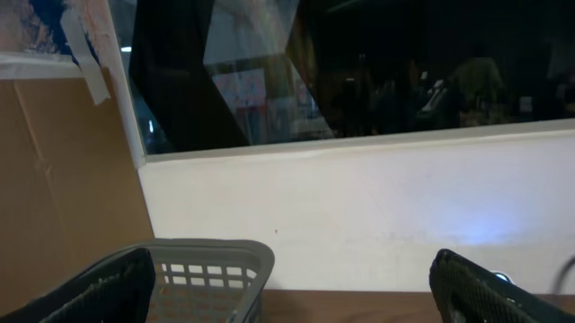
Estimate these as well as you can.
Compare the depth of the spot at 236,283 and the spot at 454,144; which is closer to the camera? spot at 236,283
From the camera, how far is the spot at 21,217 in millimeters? 476
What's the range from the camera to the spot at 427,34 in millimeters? 585
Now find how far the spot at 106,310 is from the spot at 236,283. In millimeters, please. 430
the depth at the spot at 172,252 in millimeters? 477
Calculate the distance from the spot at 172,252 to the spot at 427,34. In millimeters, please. 631
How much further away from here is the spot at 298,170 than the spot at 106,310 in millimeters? 592
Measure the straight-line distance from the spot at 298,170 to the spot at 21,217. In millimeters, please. 508
